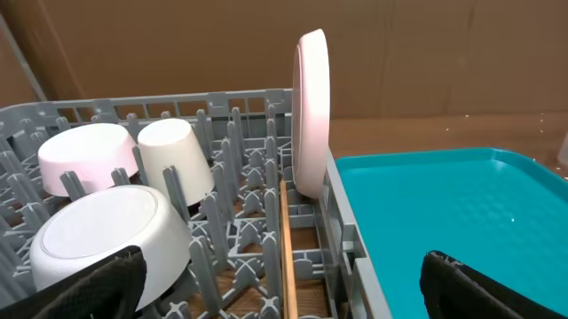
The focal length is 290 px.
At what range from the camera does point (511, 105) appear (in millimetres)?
597

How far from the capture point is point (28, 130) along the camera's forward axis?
1.477ft

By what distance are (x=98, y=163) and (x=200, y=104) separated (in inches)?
8.74

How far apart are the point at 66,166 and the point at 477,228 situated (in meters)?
0.467

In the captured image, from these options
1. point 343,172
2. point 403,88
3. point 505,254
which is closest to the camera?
point 505,254

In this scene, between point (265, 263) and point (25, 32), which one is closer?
point (265, 263)

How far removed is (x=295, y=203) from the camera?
354mm

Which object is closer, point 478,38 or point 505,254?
point 505,254

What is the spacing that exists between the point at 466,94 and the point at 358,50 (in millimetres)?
249

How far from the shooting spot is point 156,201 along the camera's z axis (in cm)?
24.1

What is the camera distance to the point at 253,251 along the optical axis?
0.302m

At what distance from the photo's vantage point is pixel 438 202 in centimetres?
36.5

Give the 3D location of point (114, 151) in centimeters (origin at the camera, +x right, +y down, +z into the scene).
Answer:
(-20.4, -1.0, 34.3)

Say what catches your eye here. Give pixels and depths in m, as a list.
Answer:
- bowl (115, 235): 0.207 m
- chopsticks (288, 257): 0.255 m

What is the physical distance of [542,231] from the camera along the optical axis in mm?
315

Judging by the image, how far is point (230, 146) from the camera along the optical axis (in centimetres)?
33.7

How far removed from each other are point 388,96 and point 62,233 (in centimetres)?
56.4

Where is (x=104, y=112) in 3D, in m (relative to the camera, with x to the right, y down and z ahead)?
(-0.301, -0.079, 0.476)
